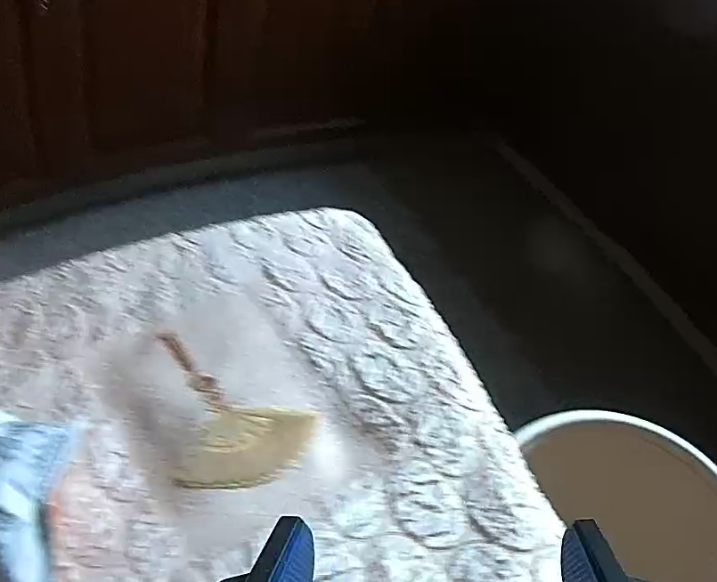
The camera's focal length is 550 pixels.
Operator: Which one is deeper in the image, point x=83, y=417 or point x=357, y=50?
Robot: Point x=357, y=50
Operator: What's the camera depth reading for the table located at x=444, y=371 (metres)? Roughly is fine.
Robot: 0.3 metres
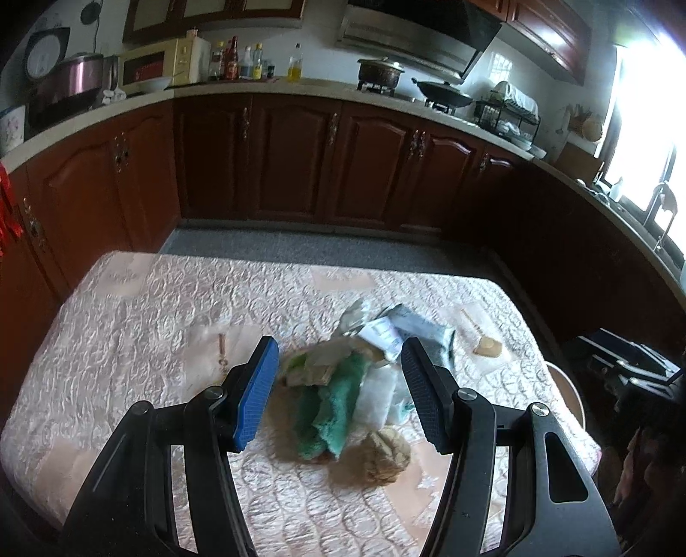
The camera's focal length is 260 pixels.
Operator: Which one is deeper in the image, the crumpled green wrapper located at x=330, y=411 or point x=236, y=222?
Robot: Point x=236, y=222
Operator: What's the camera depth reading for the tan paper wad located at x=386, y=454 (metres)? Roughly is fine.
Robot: 0.2 metres
